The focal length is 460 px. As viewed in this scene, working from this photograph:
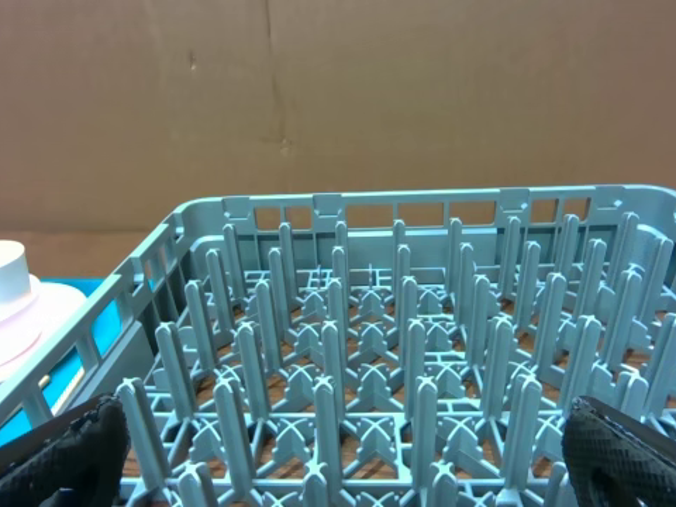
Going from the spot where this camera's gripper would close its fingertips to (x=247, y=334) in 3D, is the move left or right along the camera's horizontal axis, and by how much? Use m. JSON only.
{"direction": "left", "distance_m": 0.058}

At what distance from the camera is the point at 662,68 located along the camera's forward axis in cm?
49.9

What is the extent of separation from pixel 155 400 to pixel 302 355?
0.377 ft

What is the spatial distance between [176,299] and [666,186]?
58.3 centimetres

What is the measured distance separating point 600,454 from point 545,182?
54.5cm

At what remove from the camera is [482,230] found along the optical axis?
457mm

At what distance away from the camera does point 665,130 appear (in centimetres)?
52.5

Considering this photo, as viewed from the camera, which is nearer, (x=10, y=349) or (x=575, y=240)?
(x=10, y=349)

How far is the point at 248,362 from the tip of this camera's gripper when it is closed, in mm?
211

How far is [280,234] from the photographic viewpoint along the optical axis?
44.5cm

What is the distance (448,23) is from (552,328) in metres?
0.360

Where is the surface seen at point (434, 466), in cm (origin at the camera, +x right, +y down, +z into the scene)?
(5.2, 11.6, 24.7)

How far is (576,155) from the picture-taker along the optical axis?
0.549m

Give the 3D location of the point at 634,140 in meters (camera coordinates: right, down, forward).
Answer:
(0.353, -0.135, 0.534)

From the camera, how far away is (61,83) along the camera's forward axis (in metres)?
0.586

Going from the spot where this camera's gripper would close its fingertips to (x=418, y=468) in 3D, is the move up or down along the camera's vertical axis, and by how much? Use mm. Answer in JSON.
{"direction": "down", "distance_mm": 83}

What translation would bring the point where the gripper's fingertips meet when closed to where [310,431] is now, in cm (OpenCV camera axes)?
(-1.9, 8.5, 21.1)

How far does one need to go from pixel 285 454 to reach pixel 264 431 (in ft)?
0.082

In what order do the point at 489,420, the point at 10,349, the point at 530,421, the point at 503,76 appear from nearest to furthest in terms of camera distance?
the point at 530,421 < the point at 489,420 < the point at 10,349 < the point at 503,76

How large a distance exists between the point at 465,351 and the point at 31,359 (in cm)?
29.3

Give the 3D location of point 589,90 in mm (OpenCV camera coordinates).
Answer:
(289, -187, 517)

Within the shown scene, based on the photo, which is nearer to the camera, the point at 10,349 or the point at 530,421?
the point at 530,421

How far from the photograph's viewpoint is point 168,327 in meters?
0.292

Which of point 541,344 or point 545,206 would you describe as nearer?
point 541,344

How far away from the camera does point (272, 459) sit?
0.944 feet

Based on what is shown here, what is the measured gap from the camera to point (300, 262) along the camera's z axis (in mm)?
488

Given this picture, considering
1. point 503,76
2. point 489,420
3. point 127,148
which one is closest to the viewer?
point 489,420
